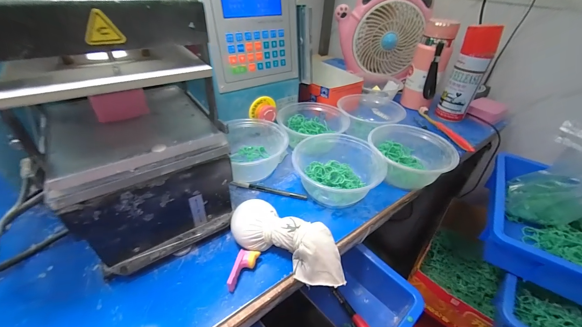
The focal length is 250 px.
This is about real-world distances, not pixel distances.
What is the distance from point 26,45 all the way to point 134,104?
107mm

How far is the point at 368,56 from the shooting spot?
2.244 ft

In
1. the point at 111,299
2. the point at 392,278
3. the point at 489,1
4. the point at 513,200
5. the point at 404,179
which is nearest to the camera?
the point at 111,299

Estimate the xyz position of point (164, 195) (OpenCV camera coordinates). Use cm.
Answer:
(-13.2, 3.3, 26.1)

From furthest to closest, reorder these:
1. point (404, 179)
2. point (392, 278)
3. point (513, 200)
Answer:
point (513, 200), point (404, 179), point (392, 278)

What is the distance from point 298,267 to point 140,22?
273 millimetres

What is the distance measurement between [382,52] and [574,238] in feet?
1.822

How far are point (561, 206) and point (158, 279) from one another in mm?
668

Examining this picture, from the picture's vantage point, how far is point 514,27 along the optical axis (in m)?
0.588

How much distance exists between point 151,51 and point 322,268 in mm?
276

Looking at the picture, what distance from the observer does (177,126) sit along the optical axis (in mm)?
254

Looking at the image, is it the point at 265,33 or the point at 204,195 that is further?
the point at 265,33

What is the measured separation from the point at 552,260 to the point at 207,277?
0.474 m

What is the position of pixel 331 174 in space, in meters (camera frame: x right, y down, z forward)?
(0.062, 0.017, 0.387)

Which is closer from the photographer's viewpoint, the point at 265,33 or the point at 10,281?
the point at 10,281

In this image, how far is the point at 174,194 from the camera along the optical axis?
0.880ft

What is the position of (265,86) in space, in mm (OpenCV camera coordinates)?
(-48, -143, 462)

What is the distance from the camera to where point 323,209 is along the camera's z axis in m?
0.381

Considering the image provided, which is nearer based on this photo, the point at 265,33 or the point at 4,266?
the point at 4,266

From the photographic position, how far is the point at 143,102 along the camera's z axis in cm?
26.0

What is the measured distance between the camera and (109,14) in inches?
6.41

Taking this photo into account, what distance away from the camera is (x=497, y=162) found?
0.552 meters

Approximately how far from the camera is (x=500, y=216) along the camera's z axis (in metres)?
0.424
